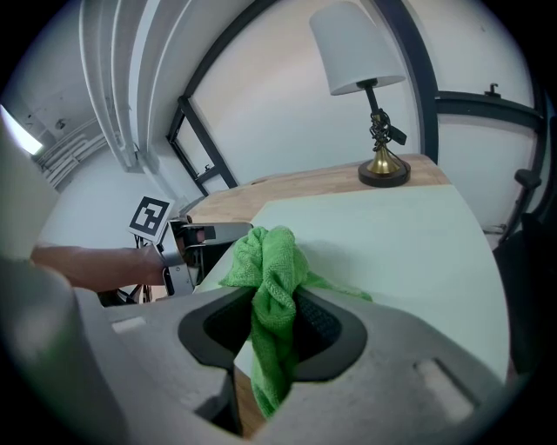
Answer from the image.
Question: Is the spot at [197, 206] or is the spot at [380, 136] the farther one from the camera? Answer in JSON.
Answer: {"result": "spot at [197, 206]"}

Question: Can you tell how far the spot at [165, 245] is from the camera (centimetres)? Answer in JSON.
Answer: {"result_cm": 13.6}

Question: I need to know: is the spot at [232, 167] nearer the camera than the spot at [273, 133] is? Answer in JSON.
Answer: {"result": false}

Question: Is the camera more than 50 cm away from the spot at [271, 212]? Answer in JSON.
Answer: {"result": false}

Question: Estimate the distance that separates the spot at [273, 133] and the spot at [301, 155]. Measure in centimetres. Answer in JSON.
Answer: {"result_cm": 25.2}

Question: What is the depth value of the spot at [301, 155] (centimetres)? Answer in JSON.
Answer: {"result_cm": 85.1}

